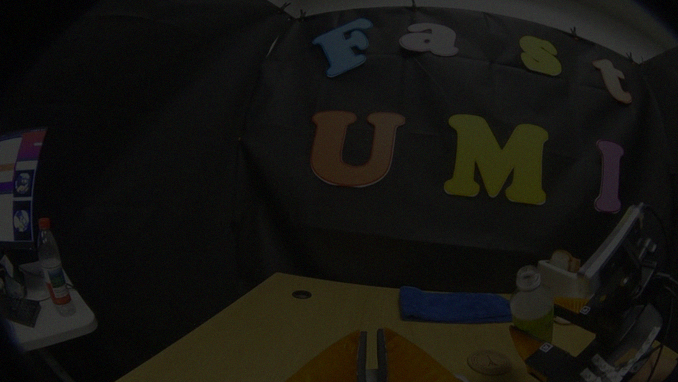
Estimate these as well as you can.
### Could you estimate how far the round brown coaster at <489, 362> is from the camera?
0.31 m.

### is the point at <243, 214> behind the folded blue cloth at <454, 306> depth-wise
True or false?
True.

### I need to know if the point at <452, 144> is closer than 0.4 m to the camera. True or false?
False.

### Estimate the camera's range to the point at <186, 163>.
0.73 m.

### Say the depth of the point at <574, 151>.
0.60 m.

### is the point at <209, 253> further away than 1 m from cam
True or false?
False.

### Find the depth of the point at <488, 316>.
0.49 m.

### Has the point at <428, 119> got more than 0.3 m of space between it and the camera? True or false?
True.

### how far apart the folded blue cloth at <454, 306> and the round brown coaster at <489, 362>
0.25 m.

